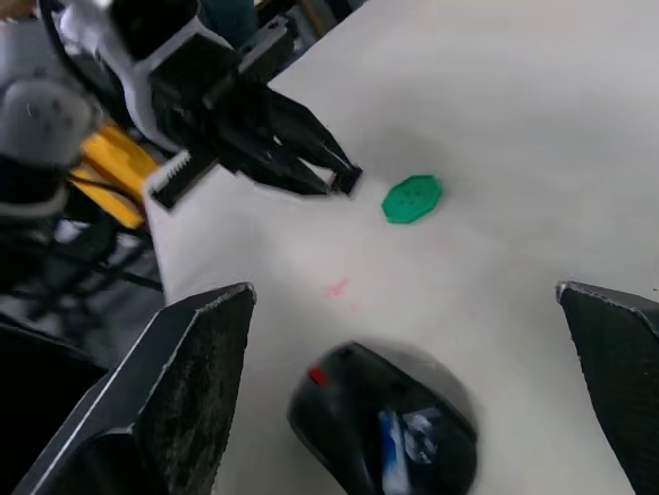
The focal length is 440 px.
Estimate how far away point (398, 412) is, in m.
0.197
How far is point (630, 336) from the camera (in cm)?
7.5
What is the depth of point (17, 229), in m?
0.294
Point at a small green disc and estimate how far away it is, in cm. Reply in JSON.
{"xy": [414, 198], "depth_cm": 31.5}
